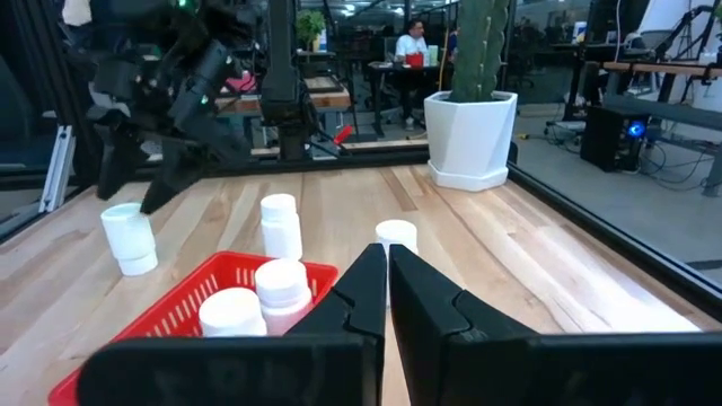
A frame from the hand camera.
Input: A helper must lay a rope straight from the camera to one object. Which requires the shortest rope, the cap at (282, 280) or the white bottle at (279, 215)? Answer in JSON.
Output: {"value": "the cap"}
Input: If a fog effect that thickens with distance were added to this image, which of the cap at (282, 280) or the white bottle at (279, 215) would stay more clearly visible? Answer in JSON.
Output: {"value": "the cap"}
Input: To centre the basket at (169, 320) in the frame, would a left or right pan of the camera help? Answer in JSON.
Output: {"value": "left"}
Input: Drag the basket at (169, 320) horizontally toward the nearest side edge of the frame. Which of its sides is at the front, right or left? Answer in JSON.
Output: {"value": "left"}
